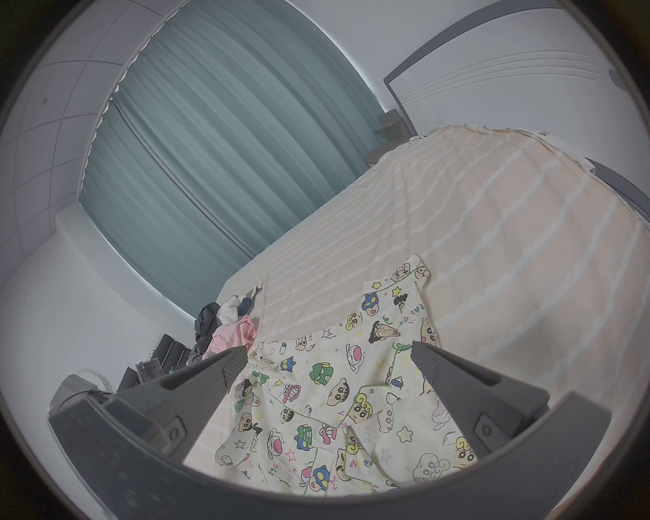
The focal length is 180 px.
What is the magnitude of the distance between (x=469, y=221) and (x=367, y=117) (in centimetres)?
138.3

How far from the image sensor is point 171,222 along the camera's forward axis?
142.3 cm

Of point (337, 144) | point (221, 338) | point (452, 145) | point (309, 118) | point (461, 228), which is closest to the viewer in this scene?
point (461, 228)

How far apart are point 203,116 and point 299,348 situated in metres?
1.727

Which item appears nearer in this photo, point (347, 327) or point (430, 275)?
point (430, 275)

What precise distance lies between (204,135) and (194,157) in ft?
0.688

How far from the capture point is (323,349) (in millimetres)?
352

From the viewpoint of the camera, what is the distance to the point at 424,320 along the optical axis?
242 mm

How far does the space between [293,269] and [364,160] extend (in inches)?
46.01

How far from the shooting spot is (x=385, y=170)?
695mm

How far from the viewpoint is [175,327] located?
1.881 meters

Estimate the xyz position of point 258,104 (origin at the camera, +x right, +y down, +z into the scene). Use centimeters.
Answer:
(-49.3, -116.1, 98.9)

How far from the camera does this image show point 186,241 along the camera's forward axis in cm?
155.5

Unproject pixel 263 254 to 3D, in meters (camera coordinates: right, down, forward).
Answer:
(-0.472, -0.046, 1.310)

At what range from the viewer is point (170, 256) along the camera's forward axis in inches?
64.67

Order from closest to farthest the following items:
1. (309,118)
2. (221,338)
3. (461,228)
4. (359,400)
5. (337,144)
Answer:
(359,400) < (461,228) < (221,338) < (309,118) < (337,144)

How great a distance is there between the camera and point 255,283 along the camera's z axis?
95.8 cm

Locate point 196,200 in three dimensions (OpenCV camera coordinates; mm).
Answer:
(-1179, -546, 1341)

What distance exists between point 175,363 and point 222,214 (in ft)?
6.665

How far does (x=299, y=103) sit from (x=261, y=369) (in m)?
1.565

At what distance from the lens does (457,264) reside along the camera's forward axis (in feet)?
0.916

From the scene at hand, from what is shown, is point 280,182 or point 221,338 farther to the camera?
point 280,182

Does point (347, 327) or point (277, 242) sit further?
point (277, 242)
